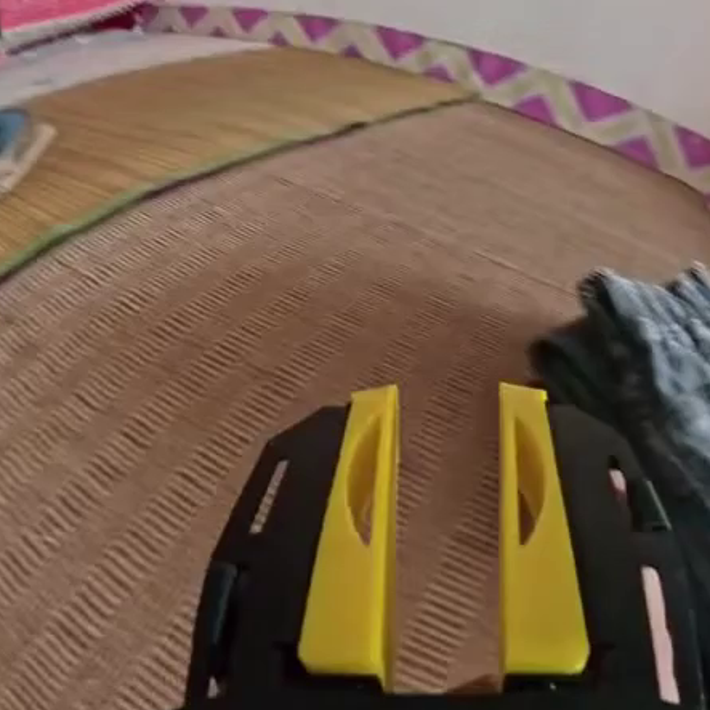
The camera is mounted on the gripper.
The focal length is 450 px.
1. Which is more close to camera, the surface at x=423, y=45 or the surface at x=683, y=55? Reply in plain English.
The surface at x=683, y=55, it seems.
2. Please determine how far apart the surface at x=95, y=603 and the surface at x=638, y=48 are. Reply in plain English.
It's about 7.6 feet.
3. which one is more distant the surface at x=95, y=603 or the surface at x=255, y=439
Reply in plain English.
The surface at x=255, y=439 is deeper.
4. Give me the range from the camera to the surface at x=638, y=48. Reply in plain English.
Its depth is about 4.7 feet.
